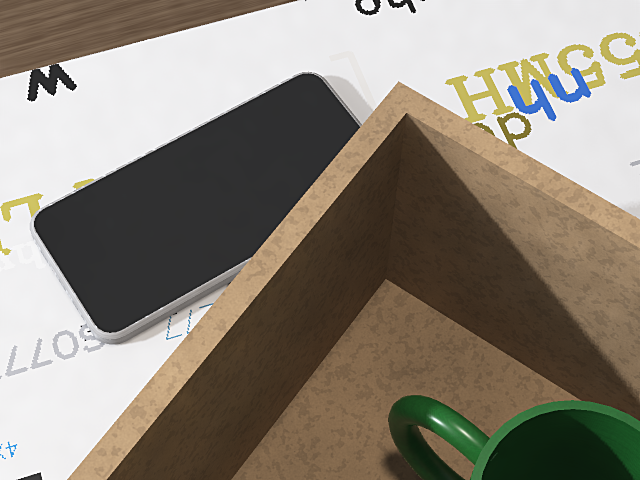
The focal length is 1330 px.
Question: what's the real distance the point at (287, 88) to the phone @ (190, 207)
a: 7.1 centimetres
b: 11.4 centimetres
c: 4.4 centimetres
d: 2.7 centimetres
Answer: a: 7.1 centimetres

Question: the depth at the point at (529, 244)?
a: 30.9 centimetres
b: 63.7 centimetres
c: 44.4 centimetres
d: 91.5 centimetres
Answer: c: 44.4 centimetres

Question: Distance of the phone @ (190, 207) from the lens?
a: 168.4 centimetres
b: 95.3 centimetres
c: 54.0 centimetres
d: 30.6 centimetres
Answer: c: 54.0 centimetres

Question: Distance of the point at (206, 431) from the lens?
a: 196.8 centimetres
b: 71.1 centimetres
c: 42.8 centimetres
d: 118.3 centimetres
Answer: c: 42.8 centimetres

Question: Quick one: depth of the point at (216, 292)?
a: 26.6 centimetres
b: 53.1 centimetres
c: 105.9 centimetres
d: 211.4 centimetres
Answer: b: 53.1 centimetres

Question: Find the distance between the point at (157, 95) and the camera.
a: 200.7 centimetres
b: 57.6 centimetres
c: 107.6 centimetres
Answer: b: 57.6 centimetres

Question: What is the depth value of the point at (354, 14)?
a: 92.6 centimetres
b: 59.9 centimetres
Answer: b: 59.9 centimetres

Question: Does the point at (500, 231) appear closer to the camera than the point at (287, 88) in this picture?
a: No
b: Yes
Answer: b: Yes

